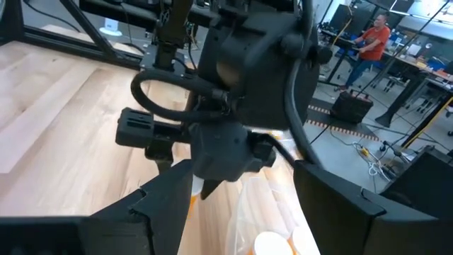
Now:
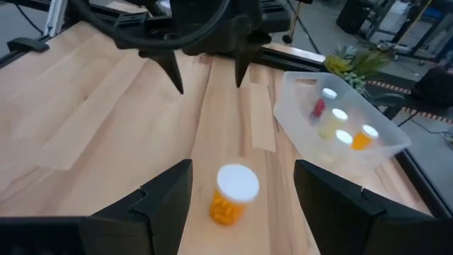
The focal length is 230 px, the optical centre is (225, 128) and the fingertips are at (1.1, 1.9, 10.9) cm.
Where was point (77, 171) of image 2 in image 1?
[16, 174]
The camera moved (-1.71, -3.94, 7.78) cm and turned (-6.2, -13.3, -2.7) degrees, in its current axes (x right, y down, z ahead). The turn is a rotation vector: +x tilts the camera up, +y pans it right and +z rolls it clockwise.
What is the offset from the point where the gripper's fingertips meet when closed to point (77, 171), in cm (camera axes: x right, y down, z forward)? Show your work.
Match in image 1: (16, 174)
Lens distortion: small
Without the rotation = (16, 174) rotated by (6.2, 13.3, 2.7) degrees = (98, 136)
Shift in y = 136 - 171 = -35 px
Pixels from centre = 136 - 128 = 8 px
Depth = (focal length * move down - pixels from centre * move ahead) / shift = (230 * (-3.94) - 8 * 7.78) / (-35) = (-906.2 - 62.24) / (-35) = -968.44 / (-35) = 27.7 cm
Right of the camera: about -18.1 cm
Down from the camera: about 5.2 cm
From the fingertips = (right, down, depth) - fingertips = (-18.1, 5.2, 27.7) - (1.1, 1.9, 10.9) = (-19.2, 3.3, 16.8) cm
If I closed now, would that point be between the fingertips? no
